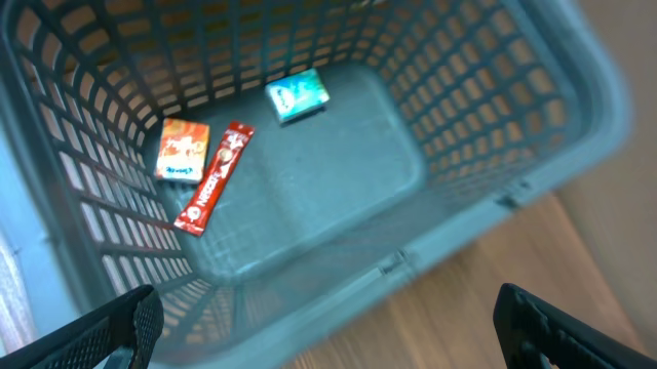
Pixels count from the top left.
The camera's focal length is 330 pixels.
Suppose the camera sits at the origin with axes x forward, y left, z up. Where, in m, is the red bar-shaped wrapper?
0.395, 0.162, -0.041
in camera coordinates (x forward, y left, z up), what is the position of the teal packet? use m.
0.453, 0.042, 0.126
